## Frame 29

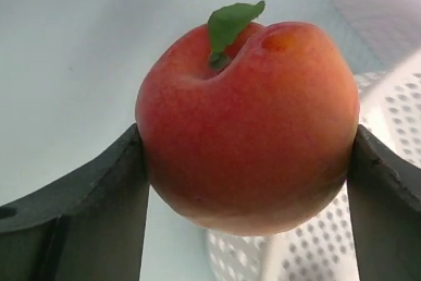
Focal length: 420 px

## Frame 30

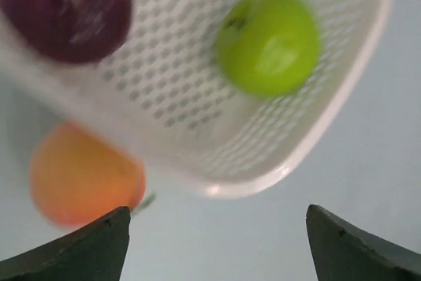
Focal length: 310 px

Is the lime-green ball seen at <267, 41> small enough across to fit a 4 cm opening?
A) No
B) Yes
A)
